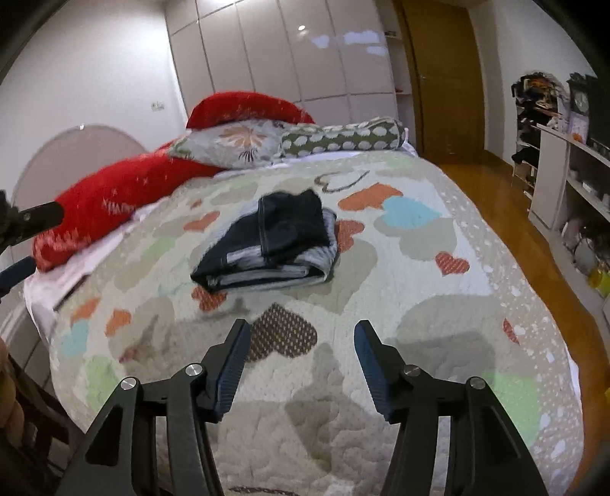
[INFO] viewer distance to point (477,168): 186.0 centimeters
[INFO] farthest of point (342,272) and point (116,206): Point (116,206)
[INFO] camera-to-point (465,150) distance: 214.6 centimeters
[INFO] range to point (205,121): 75.3 centimeters
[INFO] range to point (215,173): 81.5 centimeters
